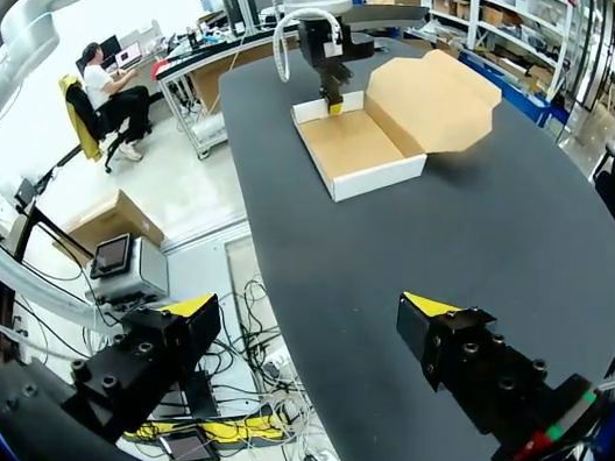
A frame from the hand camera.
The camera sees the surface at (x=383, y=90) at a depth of 37.8 cm.
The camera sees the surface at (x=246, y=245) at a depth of 119.3 cm.
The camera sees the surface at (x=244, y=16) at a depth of 94.6 cm.
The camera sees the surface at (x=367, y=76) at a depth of 51.7 cm.
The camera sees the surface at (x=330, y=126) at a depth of 41.2 cm.
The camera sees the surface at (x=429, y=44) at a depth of 168.0 cm.
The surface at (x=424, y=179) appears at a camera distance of 32.1 cm.
